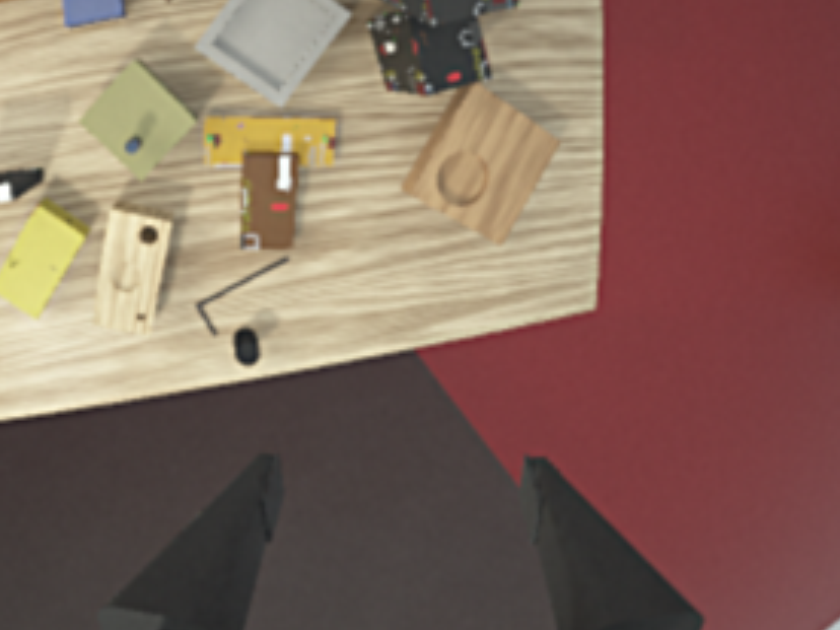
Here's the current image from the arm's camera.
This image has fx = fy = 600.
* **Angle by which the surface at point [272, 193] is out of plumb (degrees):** 80
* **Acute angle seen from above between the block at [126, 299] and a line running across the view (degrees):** 71
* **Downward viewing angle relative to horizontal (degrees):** 60
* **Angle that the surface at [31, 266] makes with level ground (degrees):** 0
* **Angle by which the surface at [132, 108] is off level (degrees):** 0
